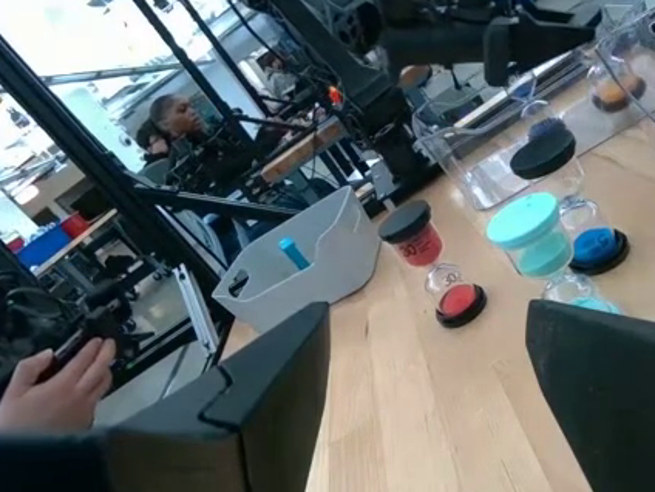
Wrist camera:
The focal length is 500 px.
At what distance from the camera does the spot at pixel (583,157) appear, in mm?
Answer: The estimated depth of the spot at pixel (583,157) from the camera is 492mm.
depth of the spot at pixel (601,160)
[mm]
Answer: The depth of the spot at pixel (601,160) is 463mm.
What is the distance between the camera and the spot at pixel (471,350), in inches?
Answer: The spot at pixel (471,350) sits 14.6in from the camera.
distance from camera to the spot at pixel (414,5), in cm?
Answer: Along the camera's viewing axis, the spot at pixel (414,5) is 47.8cm out.
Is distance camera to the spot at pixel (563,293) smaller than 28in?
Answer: Yes.
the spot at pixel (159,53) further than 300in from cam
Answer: No.
